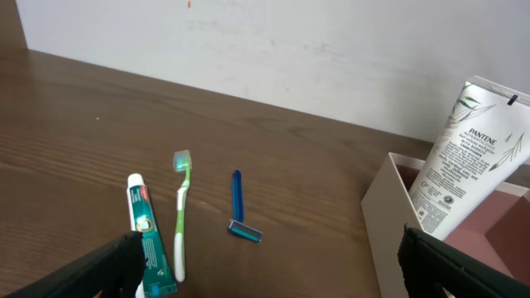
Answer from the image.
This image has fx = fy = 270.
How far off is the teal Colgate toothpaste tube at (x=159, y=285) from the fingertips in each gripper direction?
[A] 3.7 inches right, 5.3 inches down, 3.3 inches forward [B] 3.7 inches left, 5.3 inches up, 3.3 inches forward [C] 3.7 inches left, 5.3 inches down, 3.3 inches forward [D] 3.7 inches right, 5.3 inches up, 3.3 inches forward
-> C
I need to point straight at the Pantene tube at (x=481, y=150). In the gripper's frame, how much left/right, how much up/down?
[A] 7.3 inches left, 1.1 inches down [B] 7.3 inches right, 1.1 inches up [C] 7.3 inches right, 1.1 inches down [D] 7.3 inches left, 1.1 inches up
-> C
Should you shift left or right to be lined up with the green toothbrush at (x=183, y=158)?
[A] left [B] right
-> A
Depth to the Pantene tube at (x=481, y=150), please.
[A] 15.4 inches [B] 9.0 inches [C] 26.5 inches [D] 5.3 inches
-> B
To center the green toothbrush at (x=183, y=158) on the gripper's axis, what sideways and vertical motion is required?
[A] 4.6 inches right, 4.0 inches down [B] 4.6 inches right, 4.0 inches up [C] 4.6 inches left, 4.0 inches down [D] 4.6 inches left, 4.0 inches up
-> C
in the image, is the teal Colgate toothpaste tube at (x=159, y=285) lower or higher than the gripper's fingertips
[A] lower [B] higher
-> A
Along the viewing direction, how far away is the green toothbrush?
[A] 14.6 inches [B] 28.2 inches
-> A
